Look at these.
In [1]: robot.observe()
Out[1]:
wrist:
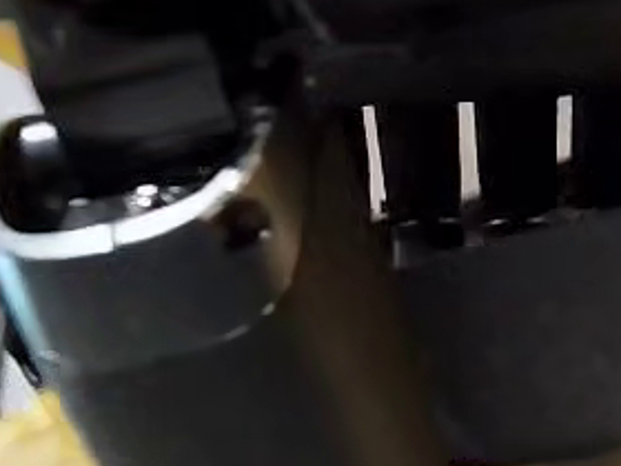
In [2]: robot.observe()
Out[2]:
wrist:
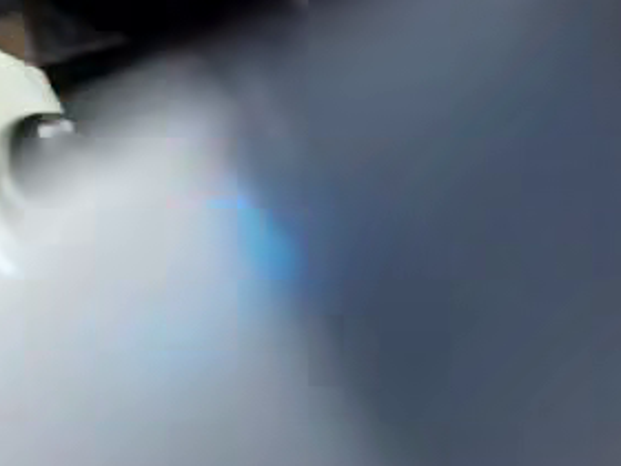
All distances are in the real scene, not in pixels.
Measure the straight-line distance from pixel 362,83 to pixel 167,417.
4.2 cm.
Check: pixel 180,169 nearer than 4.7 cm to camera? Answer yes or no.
No.
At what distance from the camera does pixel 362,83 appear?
5.9 cm.
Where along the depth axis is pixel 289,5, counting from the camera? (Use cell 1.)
6.5 cm.
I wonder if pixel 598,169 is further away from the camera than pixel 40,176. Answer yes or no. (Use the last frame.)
No.
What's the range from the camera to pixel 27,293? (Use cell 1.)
6.7 cm.
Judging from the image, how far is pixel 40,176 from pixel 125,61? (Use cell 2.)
3.4 cm.
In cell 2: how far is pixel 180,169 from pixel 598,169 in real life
4.1 cm.
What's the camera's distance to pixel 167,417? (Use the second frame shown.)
7.5 cm.
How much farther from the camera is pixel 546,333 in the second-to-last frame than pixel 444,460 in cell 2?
2.6 cm.
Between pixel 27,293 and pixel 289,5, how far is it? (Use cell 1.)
3.5 cm.
